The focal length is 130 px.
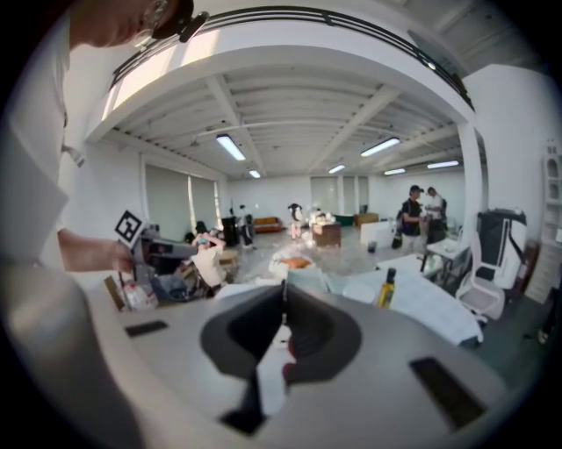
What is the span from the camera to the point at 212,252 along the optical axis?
1921mm

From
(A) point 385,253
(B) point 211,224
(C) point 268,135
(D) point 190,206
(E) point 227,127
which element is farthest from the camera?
(B) point 211,224

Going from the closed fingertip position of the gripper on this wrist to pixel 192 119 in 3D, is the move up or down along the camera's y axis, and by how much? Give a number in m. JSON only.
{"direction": "up", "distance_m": 1.622}

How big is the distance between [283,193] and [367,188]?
3830 millimetres

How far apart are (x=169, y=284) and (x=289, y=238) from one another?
12.917 ft

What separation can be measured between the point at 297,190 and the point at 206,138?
3997mm

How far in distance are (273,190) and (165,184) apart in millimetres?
3946

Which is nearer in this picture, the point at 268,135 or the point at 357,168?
the point at 268,135

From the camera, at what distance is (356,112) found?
65.81 inches

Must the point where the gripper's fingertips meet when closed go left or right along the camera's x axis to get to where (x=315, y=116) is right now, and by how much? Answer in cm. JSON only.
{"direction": "right", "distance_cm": 52.0}

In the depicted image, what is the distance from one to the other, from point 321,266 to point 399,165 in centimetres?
516.9

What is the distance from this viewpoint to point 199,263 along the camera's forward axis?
6.180 feet

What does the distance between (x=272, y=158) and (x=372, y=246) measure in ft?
13.00

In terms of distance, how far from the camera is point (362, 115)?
1556mm

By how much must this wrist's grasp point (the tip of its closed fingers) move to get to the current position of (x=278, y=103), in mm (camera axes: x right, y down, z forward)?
(-89, -1721, 1406)

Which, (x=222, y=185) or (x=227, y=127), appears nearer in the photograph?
(x=227, y=127)

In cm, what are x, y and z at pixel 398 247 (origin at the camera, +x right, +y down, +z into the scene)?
(319.8, 78.4, 304.7)

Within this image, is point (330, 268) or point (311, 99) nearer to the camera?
point (311, 99)

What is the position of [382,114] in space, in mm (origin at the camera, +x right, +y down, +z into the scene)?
(1646, -1803, 1575)

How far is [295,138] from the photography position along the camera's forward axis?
279.7 centimetres

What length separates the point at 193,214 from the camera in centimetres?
371.0

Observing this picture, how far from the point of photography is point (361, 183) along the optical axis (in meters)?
5.34

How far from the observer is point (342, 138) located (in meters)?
2.37

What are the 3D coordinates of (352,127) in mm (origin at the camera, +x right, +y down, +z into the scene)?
(1187, -1646, 1913)

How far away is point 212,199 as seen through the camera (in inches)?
197.16

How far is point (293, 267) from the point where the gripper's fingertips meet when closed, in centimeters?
222.4

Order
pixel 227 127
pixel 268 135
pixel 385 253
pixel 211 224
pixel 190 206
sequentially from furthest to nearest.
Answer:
pixel 211 224 → pixel 190 206 → pixel 385 253 → pixel 268 135 → pixel 227 127
